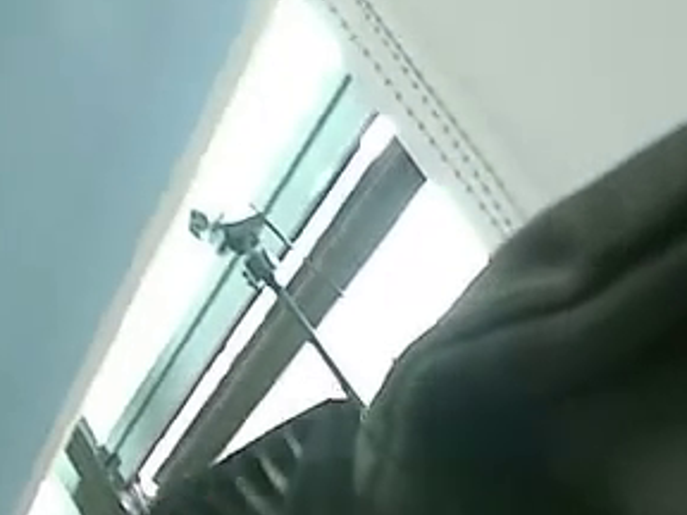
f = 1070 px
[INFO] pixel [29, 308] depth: 1275 millimetres
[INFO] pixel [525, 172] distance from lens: 663 millimetres
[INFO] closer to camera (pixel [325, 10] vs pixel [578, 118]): pixel [578, 118]
